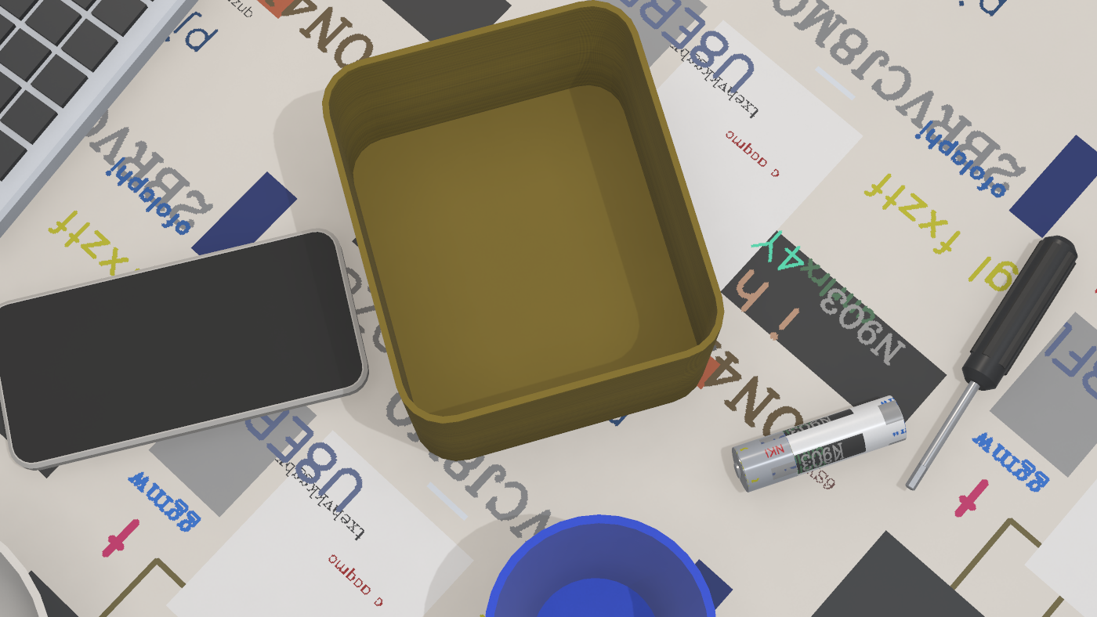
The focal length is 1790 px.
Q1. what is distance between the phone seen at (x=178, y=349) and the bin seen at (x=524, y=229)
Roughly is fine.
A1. It's about 6 inches.

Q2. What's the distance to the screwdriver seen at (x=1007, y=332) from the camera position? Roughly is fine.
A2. The depth is 27 inches.

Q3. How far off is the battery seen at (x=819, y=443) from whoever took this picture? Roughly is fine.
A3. Roughly 27 inches from the viewpoint.

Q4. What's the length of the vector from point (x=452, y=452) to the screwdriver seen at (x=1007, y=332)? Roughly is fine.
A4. Looks like 9 inches.

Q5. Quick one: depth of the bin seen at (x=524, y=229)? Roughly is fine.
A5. Around 28 inches.

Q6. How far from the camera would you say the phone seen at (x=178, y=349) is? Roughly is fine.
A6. Around 28 inches.

